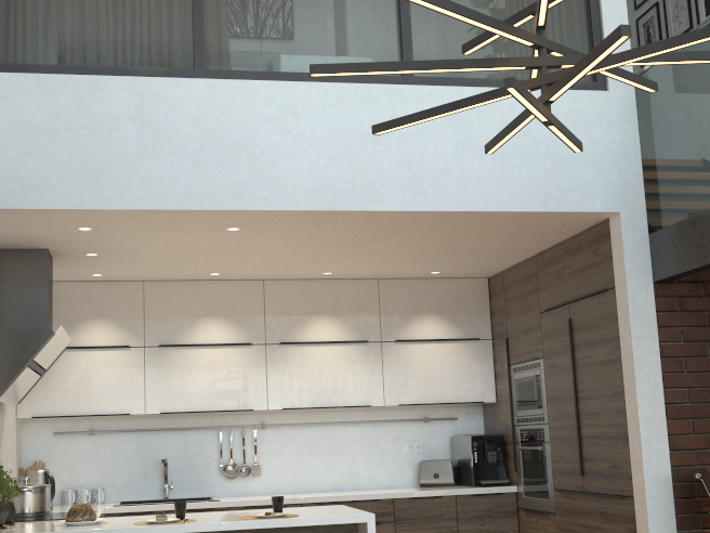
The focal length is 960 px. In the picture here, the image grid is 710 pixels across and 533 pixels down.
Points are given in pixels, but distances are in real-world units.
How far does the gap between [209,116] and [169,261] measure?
1477mm

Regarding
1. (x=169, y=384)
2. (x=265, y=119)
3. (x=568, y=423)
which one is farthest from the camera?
(x=169, y=384)

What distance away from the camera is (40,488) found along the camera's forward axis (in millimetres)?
5500

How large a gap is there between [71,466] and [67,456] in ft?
0.25

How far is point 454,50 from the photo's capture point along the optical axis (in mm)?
5380

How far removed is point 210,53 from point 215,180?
70 cm

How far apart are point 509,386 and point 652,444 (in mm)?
1835

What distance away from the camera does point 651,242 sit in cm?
535

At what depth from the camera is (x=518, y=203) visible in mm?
5242

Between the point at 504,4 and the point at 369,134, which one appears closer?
the point at 369,134

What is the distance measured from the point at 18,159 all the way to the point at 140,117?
635 millimetres

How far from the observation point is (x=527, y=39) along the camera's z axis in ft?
8.02

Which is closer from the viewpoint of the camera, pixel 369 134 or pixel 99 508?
pixel 369 134

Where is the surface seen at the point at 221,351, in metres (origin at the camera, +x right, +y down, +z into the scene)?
(-0.96, 0.61, 6.82)

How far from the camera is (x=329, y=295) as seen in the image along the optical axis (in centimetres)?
706

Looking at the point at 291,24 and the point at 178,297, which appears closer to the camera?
the point at 291,24

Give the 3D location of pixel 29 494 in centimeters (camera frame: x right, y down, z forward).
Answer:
(-188, 131, 545)

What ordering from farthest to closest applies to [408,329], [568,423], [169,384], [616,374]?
[408,329] > [169,384] > [568,423] > [616,374]

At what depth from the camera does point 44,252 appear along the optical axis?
220 inches

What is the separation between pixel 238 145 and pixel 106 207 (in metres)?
0.75

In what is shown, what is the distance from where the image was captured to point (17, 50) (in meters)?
4.85

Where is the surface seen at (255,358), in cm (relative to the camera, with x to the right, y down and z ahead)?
(-71, 66, 686)

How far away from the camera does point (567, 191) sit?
5.32m
